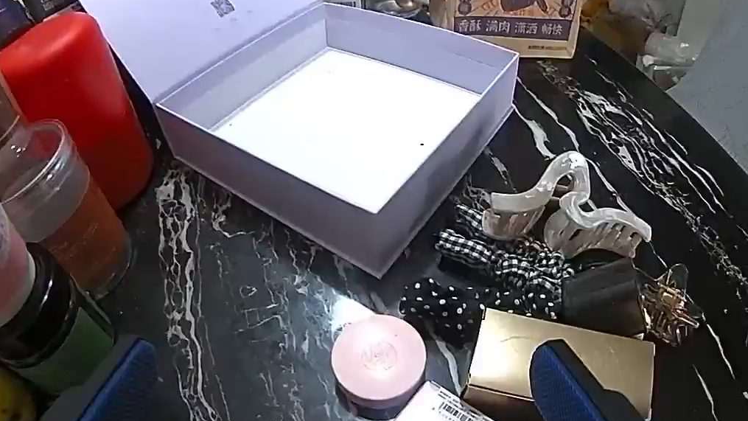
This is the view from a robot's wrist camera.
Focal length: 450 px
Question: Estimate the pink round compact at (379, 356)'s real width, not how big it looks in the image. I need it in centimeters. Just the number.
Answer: 4.9

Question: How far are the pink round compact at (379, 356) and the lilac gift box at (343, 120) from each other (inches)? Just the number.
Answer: 9.0

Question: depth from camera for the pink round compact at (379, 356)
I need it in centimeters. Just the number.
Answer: 22.7

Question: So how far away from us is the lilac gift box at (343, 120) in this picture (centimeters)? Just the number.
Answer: 39.4

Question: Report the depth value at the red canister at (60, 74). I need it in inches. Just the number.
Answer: 10.1

